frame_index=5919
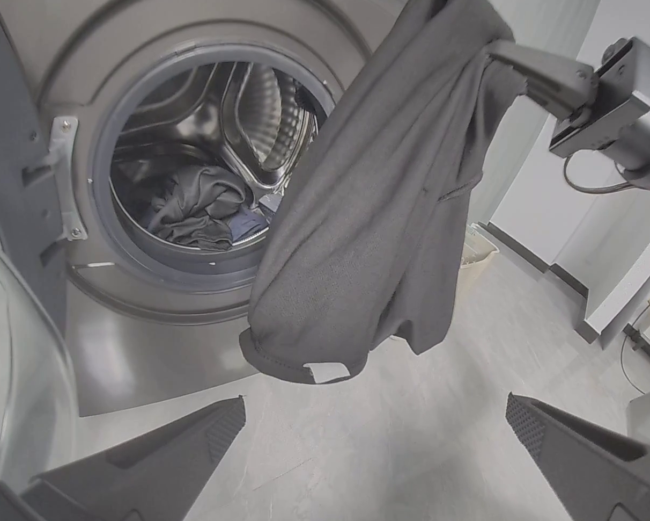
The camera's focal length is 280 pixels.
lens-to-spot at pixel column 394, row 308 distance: 21.1 cm
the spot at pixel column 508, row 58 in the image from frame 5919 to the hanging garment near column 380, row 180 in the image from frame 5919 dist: 11.8 cm
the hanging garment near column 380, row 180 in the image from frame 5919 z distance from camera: 15.6 cm
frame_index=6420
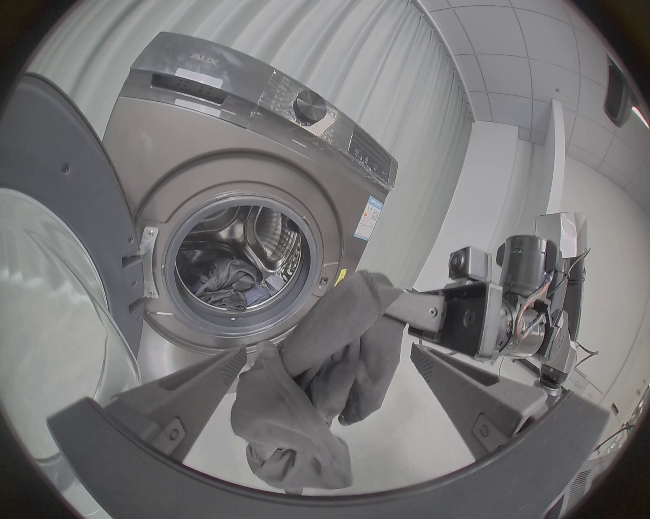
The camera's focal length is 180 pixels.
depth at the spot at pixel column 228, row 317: 39.4 cm
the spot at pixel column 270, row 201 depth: 29.6 cm
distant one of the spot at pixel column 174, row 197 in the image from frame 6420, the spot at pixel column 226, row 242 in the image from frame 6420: the spot at pixel column 226, row 242 in the image from frame 6420
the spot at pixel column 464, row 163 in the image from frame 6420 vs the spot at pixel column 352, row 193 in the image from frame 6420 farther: the spot at pixel column 464, row 163 in the image from frame 6420
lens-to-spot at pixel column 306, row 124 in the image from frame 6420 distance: 25.5 cm
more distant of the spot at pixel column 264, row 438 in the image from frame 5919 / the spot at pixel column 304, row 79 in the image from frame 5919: the spot at pixel column 264, row 438 in the image from frame 5919
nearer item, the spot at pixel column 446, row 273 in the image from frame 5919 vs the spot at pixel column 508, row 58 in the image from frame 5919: the spot at pixel column 508, row 58 in the image from frame 5919
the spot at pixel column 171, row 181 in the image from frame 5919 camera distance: 44.2 cm
